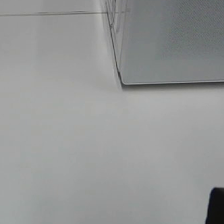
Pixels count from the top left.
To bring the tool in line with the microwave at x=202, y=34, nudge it right.
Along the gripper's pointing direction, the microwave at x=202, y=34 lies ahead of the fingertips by 13.1 in.
